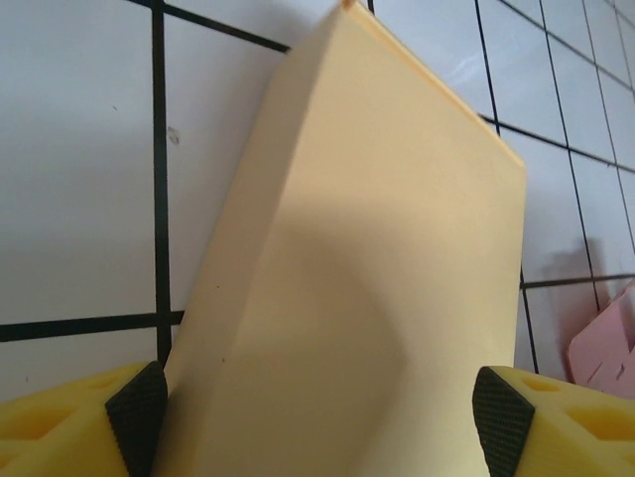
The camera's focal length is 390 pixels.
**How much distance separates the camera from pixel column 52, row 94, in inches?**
4.1 in.

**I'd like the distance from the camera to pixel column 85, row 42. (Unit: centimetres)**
11.2 cm.

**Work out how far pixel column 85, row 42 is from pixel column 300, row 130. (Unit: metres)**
0.071 m.

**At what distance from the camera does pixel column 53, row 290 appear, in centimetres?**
9.8 cm.

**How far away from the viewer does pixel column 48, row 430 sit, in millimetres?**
72 mm.

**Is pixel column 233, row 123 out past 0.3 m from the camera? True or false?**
False.

